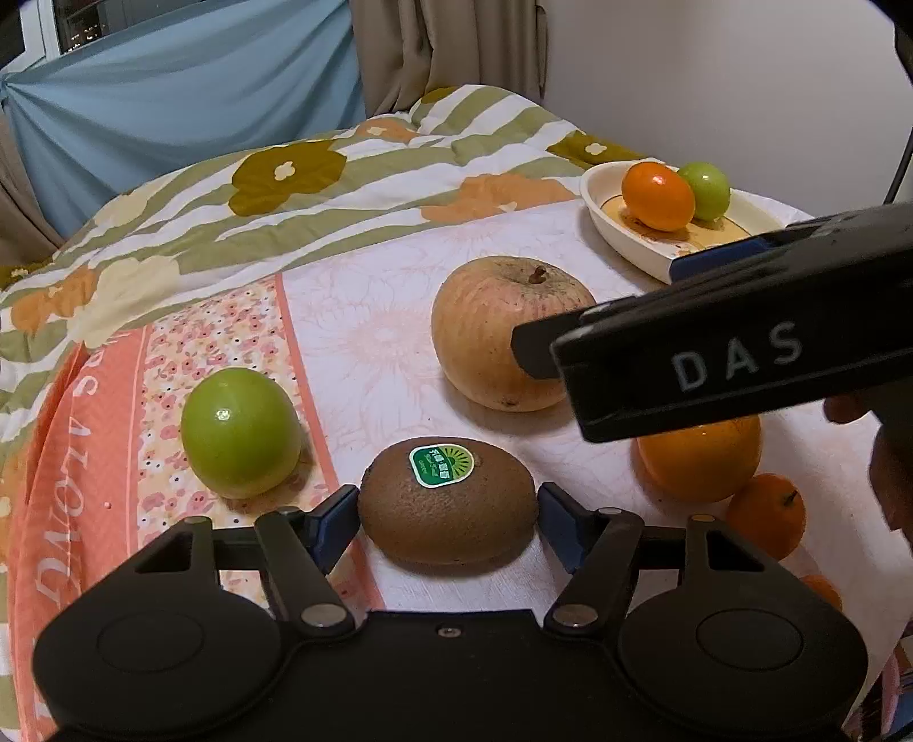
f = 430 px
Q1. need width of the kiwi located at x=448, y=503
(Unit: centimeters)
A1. 6 cm.

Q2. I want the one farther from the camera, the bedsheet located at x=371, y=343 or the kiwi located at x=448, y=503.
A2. The bedsheet.

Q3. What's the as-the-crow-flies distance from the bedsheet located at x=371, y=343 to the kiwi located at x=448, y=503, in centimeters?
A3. 13 cm.

